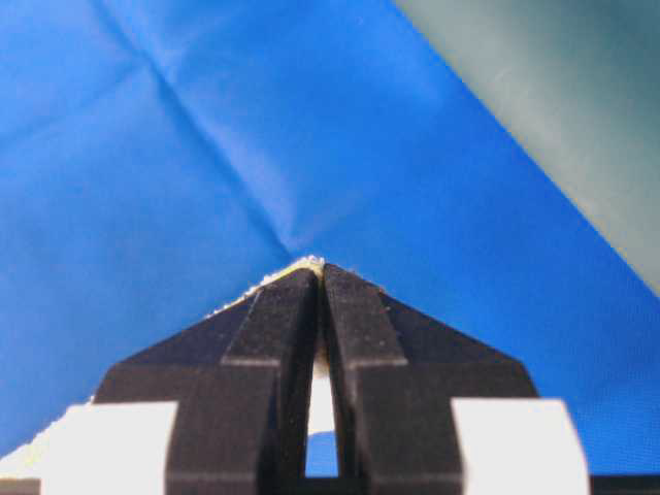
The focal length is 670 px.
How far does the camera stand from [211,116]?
35.9cm

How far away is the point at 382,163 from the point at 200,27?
0.140 m

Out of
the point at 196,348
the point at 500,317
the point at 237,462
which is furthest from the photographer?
the point at 500,317

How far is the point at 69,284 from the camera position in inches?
12.86

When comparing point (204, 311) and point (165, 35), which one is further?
point (165, 35)

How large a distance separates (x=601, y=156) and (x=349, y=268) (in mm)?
129

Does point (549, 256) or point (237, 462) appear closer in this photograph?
point (237, 462)

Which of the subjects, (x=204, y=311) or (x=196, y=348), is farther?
(x=204, y=311)

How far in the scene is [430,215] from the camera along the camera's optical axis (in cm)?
32.3

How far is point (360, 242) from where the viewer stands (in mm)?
320

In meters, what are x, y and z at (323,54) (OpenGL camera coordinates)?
(-0.001, 0.112, -0.369)

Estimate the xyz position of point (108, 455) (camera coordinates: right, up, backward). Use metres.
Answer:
(-0.022, -0.021, -0.069)

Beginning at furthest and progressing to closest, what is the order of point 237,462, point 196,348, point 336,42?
point 336,42 → point 196,348 → point 237,462

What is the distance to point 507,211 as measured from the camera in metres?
0.319

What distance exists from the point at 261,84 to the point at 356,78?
0.052 metres

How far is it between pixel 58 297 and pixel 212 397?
272 millimetres

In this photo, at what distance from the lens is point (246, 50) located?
1.231 feet

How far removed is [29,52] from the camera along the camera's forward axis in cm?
39.1

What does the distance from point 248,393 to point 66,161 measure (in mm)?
314

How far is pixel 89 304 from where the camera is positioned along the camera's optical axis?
0.321 metres

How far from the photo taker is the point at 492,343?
294mm

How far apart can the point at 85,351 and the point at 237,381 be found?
254mm

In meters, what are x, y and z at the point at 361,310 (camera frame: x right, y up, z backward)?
(0.006, -0.009, -0.112)
